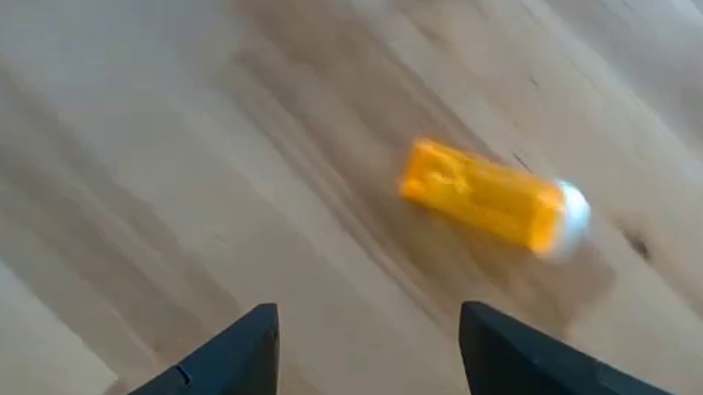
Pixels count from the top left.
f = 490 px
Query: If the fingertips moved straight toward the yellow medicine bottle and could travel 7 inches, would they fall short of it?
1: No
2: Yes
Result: 1
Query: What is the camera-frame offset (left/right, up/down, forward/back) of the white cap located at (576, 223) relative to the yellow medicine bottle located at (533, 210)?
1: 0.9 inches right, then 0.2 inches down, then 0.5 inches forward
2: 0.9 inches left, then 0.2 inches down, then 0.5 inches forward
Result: 1
